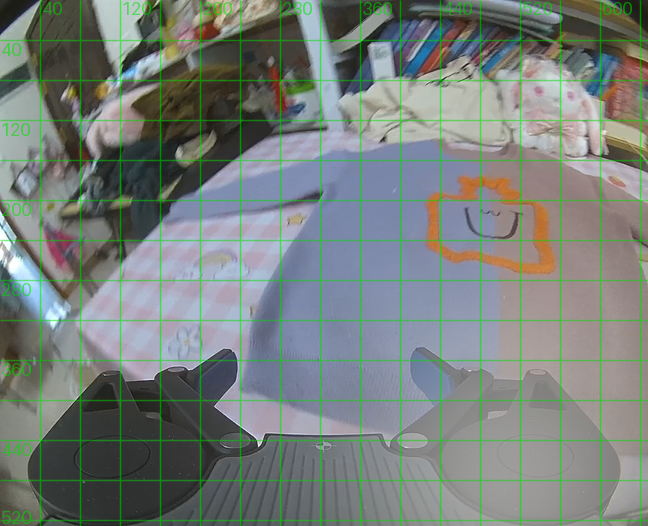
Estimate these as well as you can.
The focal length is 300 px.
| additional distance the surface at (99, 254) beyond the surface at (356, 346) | 181 cm |
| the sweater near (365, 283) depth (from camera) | 26 cm |
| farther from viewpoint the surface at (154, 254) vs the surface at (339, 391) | The surface at (154, 254) |
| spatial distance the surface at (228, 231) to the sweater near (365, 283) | 22 cm |
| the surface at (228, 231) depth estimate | 39 cm |
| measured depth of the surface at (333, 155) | 46 cm |
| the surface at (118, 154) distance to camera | 60 cm |
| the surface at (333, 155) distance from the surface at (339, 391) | 38 cm |
